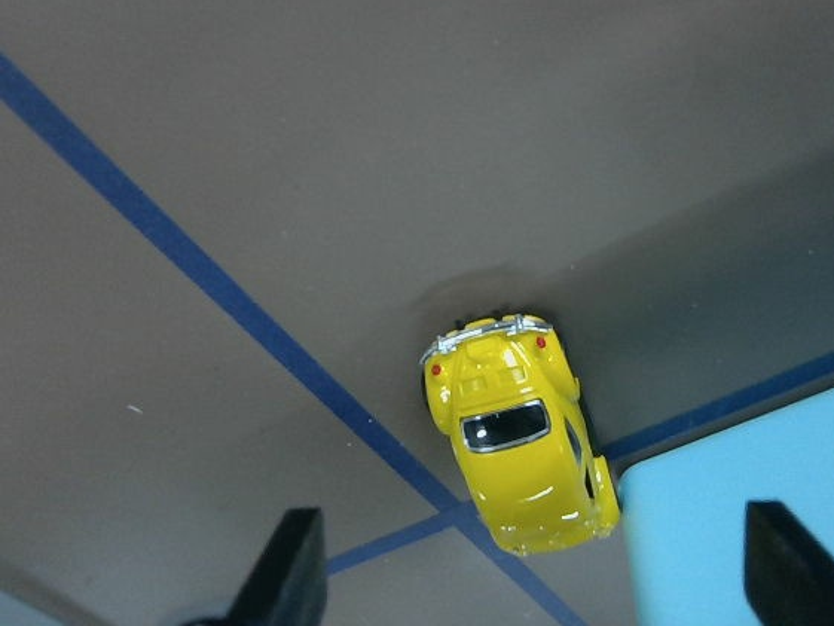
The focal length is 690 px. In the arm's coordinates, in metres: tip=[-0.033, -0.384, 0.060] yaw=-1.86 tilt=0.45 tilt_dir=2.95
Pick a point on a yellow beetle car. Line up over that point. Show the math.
Yellow beetle car: pixel (503, 391)
Spot straight below the gripper: (509, 378)
Gap right in the image ≈ -0.003 m
Gap up in the image ≈ -0.004 m
Image right, in the arm's axes = (cos(yaw), sin(yaw)) = (cos(-1.86), sin(-1.86)) = (-0.285, -0.958)
Image up, in the arm's axes = (-sin(yaw), cos(yaw)) = (0.958, -0.285)
Move = gap right × image right + gap up × image up = -0.003 × (-0.285, -0.958) + (-0.004) × (0.958, -0.285) = (-0.003, 0.004) m
Target = tip + move = (-0.033, -0.384) + (-0.003, 0.004) = (-0.036, -0.380) m
Length of the move = √((-0.003)² + 0.004²) = 0.005 m
Already lined up (within 0.02 m)? 0.005 < 0.02, so yes
